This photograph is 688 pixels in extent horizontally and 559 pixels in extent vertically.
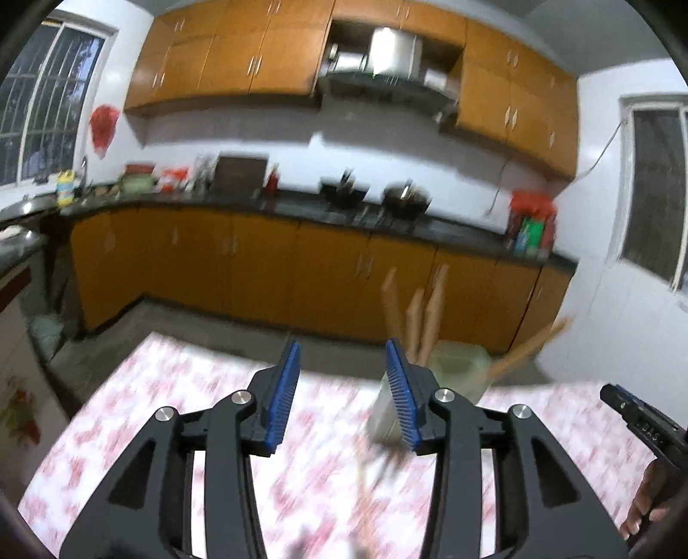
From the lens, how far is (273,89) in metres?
1.297

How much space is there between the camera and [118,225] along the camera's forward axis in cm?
119.2

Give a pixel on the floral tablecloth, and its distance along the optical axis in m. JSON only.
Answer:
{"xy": [159, 378], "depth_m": 0.343}

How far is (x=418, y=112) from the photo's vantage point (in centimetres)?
164.6

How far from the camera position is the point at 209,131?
171.1 cm

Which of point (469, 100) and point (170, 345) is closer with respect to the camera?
point (170, 345)

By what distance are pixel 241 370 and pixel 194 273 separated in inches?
52.54

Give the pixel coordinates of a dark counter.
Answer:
(430, 223)

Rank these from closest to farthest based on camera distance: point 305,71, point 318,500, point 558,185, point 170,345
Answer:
point 318,500
point 170,345
point 305,71
point 558,185

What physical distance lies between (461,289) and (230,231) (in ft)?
4.580

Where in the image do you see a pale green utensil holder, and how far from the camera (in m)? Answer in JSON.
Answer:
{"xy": [456, 369], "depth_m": 0.327}

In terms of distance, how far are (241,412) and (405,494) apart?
1.029ft

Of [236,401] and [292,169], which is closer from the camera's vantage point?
[236,401]

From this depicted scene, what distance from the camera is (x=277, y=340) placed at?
62.05 inches

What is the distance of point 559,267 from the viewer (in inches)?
56.81

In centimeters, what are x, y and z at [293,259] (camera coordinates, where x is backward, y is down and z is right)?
(-145.3, -10.9, -27.8)

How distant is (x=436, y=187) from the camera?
1.842 meters

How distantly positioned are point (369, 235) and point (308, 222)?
33.1 cm

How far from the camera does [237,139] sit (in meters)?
1.740

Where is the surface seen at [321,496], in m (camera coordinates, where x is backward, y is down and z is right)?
(-0.237, 0.259, -0.026)
